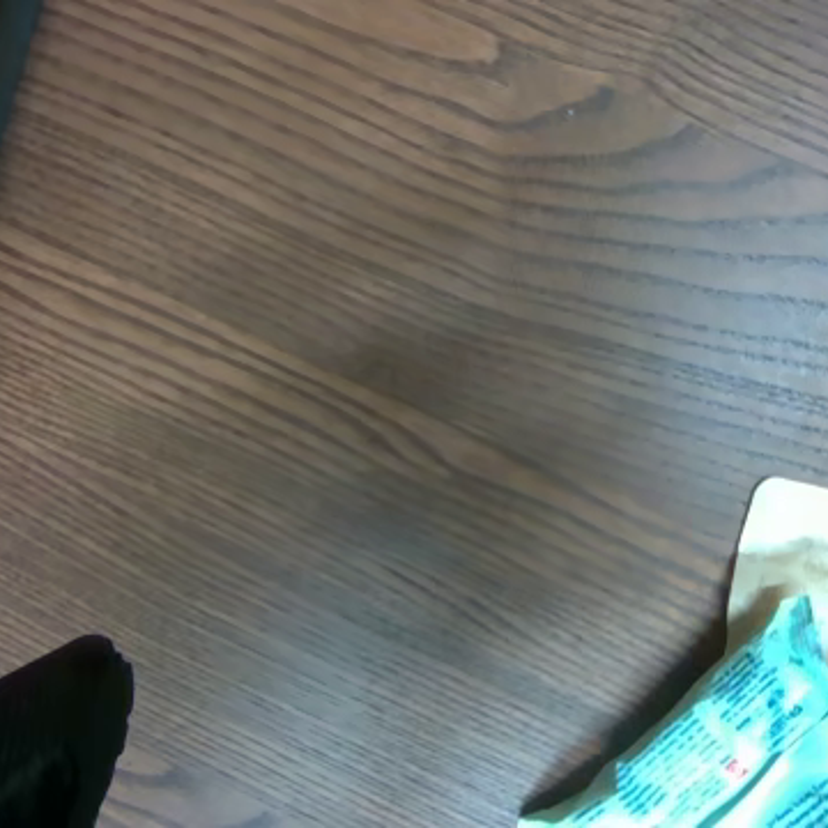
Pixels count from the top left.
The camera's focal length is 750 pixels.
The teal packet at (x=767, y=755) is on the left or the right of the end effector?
right
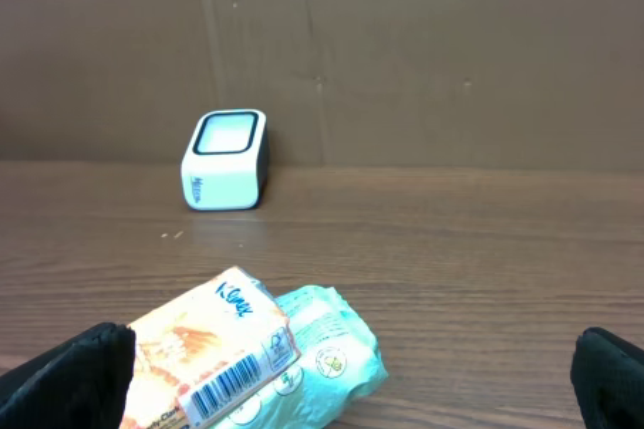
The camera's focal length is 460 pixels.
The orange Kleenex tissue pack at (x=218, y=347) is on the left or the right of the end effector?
left
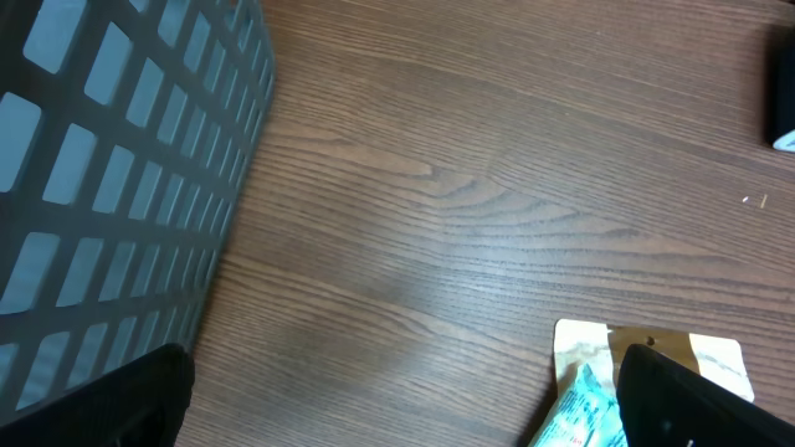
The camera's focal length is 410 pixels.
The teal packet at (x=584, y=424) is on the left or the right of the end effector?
right
